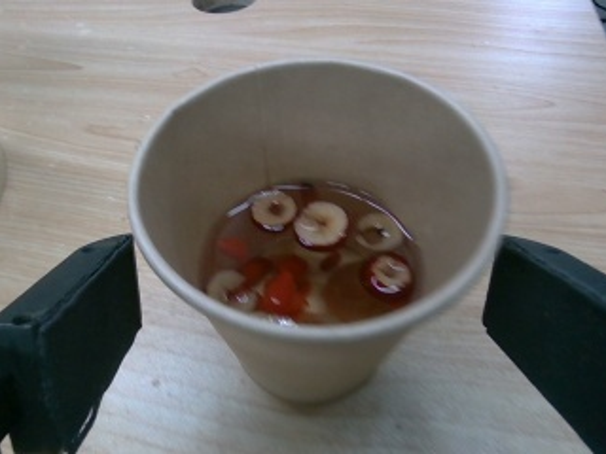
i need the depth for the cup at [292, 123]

The camera is 126 mm from the cup at [292, 123].

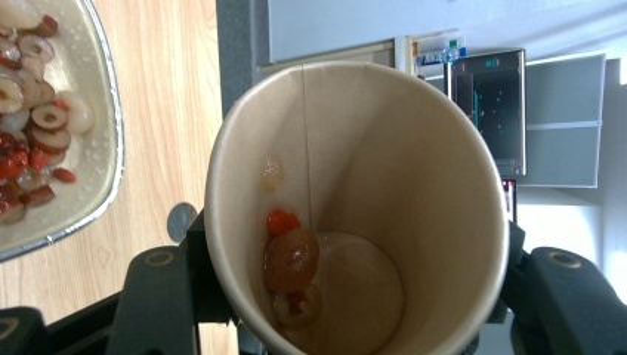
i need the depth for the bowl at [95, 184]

The camera is 174 mm from the bowl at [95, 184].

